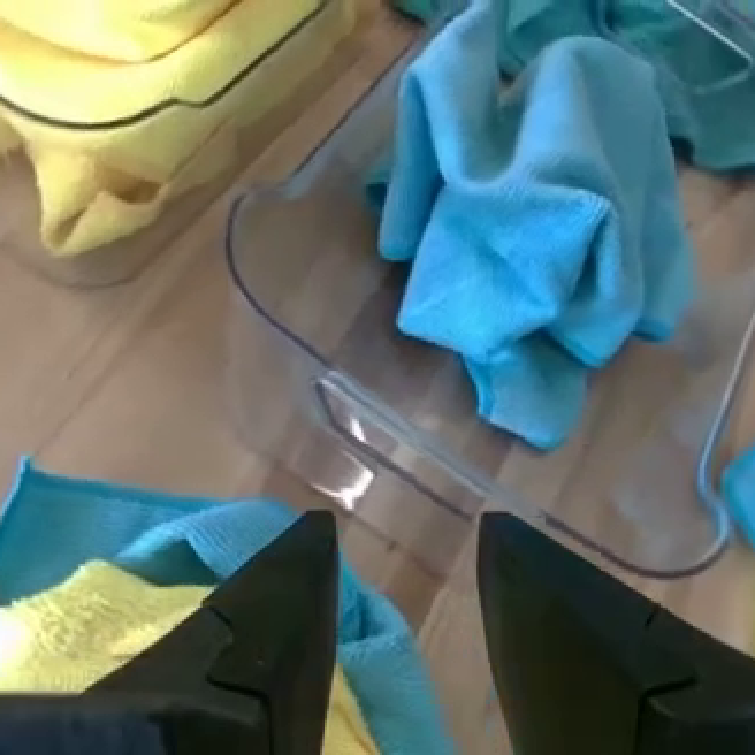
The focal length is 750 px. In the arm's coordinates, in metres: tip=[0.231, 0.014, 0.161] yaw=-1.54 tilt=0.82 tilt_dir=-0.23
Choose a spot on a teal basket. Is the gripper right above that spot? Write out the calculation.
Teal basket: at (295, 394)
Where the gripper would land: (247, 678)
Gap right in the image: about 0.013 m
Gap up in the image: about 0.111 m
Image right, in the arm's axes = (cos(yaw), sin(yaw)) = (cos(-1.54), sin(-1.54)) = (0.031, -1.000)
Image up, in the arm's axes = (-sin(yaw), cos(yaw)) = (1.000, 0.031)
Move = gap right * image right + gap up * image up = 0.013 * (0.031, -1.000) + 0.111 * (1.000, 0.031) = (0.111, -0.010) m
Goal = tip + move = (0.231, 0.014) + (0.111, -0.010) = (0.342, 0.004) m
Distance to move = sqrt(0.111^2 + (-0.010)^2) = 0.111 m
Lined up (within 0.02 m)? 0.111 >= 0.02, so no
